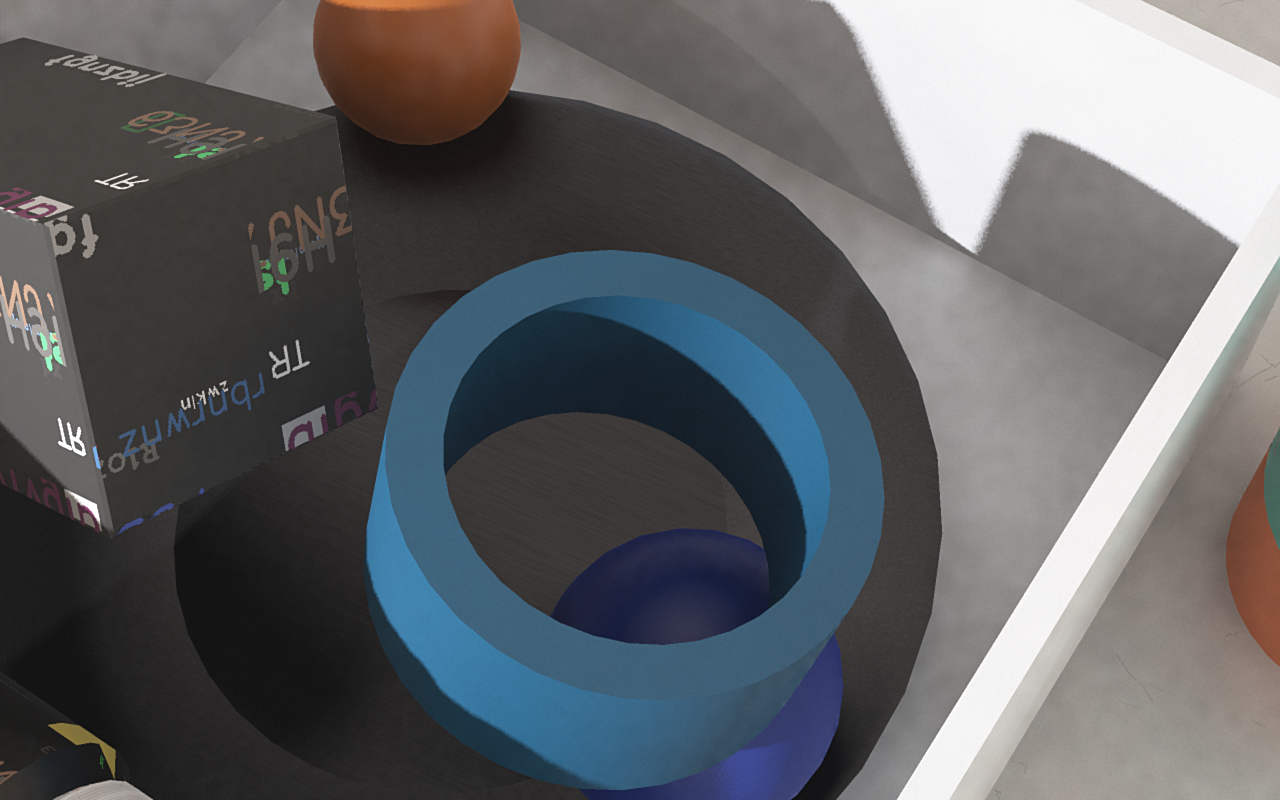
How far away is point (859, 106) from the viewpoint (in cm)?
55.8

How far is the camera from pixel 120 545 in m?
0.536

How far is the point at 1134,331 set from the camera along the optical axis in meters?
0.565

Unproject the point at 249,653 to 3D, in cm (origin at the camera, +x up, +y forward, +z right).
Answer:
(-6.3, 52.6, -9.7)

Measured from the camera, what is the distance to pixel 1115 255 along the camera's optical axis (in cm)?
54.4

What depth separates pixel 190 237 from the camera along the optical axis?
41.3 centimetres

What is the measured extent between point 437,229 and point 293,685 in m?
0.133

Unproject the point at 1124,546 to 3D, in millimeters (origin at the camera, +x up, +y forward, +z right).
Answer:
(-34, 488, 111)

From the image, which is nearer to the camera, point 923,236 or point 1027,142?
point 1027,142

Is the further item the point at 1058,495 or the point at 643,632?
the point at 1058,495

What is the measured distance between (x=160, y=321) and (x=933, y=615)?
0.711 ft

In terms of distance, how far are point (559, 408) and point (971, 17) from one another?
0.454 ft

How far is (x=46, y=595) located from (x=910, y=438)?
0.712 feet

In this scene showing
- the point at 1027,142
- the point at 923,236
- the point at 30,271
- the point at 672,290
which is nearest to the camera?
the point at 30,271

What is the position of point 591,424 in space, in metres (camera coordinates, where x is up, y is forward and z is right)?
(-0.006, 0.555, -0.013)

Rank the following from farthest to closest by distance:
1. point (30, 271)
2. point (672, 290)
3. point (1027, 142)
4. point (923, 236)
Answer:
point (923, 236) > point (1027, 142) > point (672, 290) > point (30, 271)

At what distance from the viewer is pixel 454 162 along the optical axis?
580 millimetres

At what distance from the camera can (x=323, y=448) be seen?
553mm

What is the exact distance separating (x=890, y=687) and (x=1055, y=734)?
0.051 m

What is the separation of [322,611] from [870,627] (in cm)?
13.6

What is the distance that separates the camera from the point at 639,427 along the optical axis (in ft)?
1.820

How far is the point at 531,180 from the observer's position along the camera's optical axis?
57.8cm

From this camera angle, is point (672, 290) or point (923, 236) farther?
point (923, 236)
